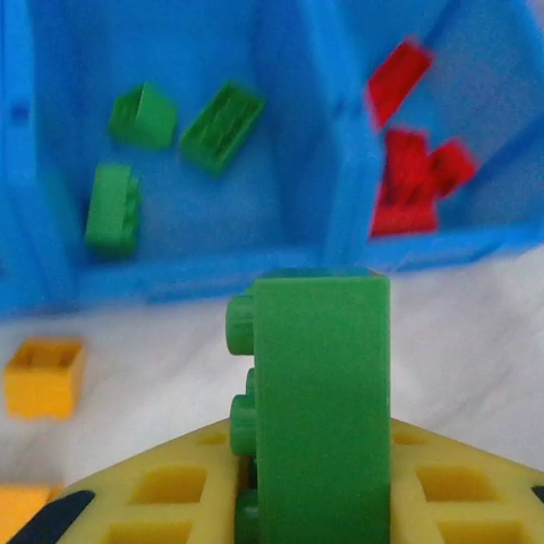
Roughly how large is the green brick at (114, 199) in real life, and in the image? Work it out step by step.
True size ≈ 5.6 cm
Edges: (109, 258), (118, 164)
Apparent size = √((118 − 109)² + (258 − 164)²) = 94 px
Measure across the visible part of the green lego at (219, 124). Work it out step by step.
True size ≈ 3.5 cm
Edges: (202, 113), (243, 141)
Apparent size = √((243 − 202)² + (141 − 113)²) = 50 px
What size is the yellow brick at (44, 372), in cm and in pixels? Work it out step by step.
True size ≈ 4.2 cm
Edges: (44, 338), (44, 415)
Apparent size = 415 − 338 = 77 px
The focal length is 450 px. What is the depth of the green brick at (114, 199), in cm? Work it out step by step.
Depth = focal length × true size ÷ apparent size = 450 × 5.6 ÷ 94 = 26.8 cm
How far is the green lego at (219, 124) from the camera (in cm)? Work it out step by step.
Depth = focal length × true size ÷ apparent size = 450 × 3.5 ÷ 50 = 31.5 cm
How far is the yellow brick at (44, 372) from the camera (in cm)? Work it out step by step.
Depth = focal length × true size ÷ apparent size = 450 × 4.2 ÷ 77 = 24.5 cm
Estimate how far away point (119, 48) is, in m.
0.322
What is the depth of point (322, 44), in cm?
23.4
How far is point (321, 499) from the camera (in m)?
0.065
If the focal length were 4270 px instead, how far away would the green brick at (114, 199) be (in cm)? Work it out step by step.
Depth = focal length × true size ÷ apparent size = 4270 × 5.6 ÷ 94 = 254.4 cm
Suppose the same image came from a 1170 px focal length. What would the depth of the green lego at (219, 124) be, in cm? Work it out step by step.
Depth = focal length × true size ÷ apparent size = 1170 × 3.5 ÷ 50 = 81.9 cm
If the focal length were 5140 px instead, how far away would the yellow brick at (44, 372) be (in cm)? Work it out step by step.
Depth = focal length × true size ÷ apparent size = 5140 × 4.2 ÷ 77 = 280.4 cm
